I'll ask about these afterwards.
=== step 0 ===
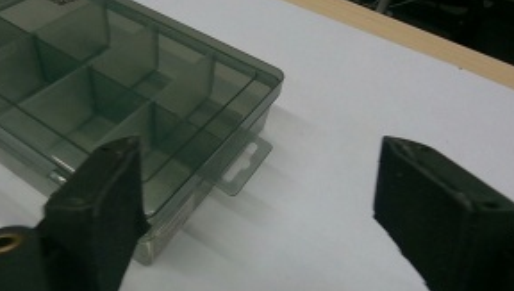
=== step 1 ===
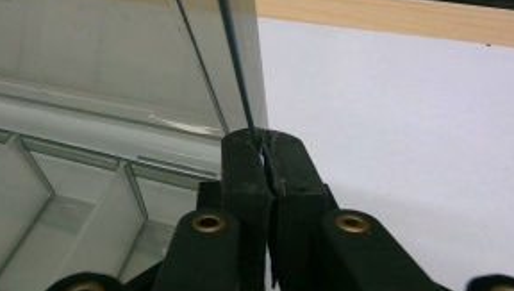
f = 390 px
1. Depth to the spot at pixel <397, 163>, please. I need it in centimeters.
19.3
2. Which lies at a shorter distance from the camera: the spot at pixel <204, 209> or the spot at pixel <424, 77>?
spot at pixel <204, 209>
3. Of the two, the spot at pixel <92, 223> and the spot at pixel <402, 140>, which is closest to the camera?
spot at pixel <92, 223>
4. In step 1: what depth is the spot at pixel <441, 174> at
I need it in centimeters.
18.9
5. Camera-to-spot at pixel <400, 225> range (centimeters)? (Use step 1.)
17.1
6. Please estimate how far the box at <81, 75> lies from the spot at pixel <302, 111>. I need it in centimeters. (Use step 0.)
15.3
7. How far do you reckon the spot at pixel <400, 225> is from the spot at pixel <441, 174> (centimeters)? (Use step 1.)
3.7
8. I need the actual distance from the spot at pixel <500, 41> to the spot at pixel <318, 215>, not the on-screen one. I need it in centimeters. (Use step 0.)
85.5
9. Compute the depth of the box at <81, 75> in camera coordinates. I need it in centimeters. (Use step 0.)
21.8
